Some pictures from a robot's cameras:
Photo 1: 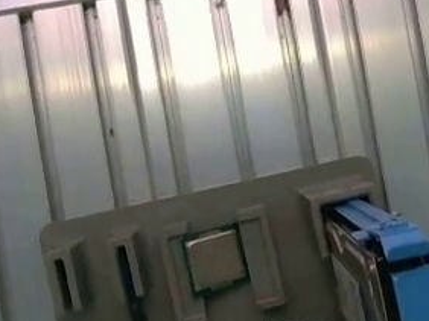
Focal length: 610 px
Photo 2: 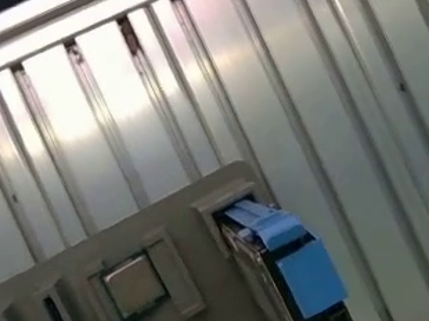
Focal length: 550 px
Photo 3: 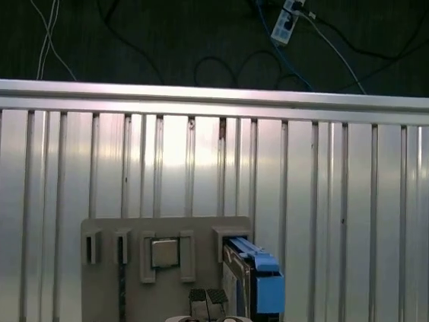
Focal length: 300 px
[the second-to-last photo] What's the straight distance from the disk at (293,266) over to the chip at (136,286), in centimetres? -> 16.2 cm
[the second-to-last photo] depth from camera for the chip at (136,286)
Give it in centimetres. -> 35.8 cm
